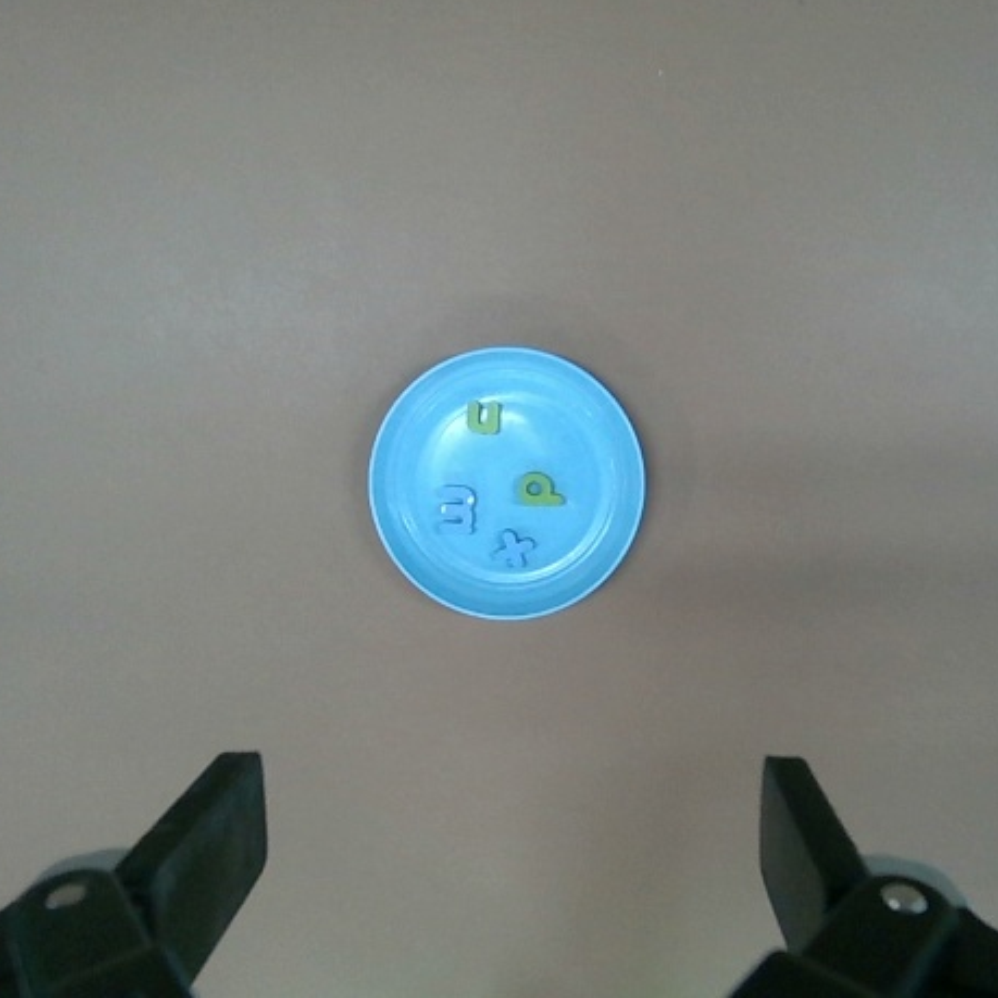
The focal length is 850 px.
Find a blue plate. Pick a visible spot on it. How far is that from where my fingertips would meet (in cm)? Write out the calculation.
Where the fingertips would meet: at (512, 804), depth ≈ 16.4 cm
Blue plate: at (507, 470), depth ≈ 63.1 cm
Ahead = object depth − fingertip depth = 63.1 − 16.4 = 46.7 cm
Right of the fingertips ≈ -3.3 cm
Down from the fingertips ≈ -7.3 cm
Distance = √(ahead² + right² + down²) = √(46.7² + (-3.3)² + (-7.3)²) = 47.4 cm
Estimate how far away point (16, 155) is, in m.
0.601
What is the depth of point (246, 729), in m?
0.659
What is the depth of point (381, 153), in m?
0.606
